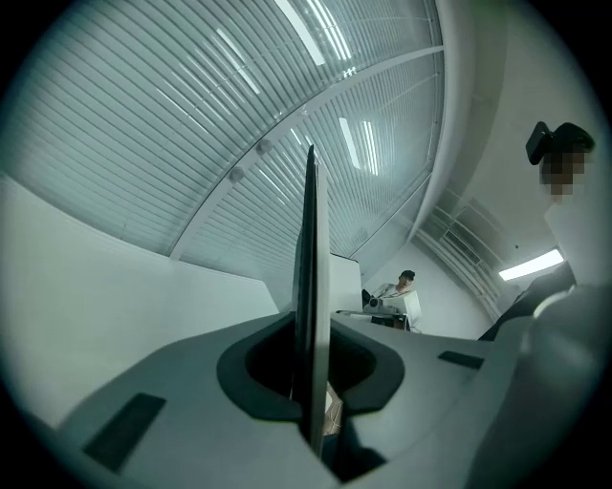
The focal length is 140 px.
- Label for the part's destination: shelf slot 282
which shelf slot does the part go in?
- Slot 282
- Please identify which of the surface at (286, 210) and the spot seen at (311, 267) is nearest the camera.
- The spot seen at (311, 267).
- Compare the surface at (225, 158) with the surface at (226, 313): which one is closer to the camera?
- The surface at (225, 158).
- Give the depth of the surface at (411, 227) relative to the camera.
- 243.7 cm.
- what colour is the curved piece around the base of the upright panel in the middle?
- Black
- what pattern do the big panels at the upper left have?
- They have narrow parallel stripes, like closed blinds.
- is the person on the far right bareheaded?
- No, they have something dark on their head.
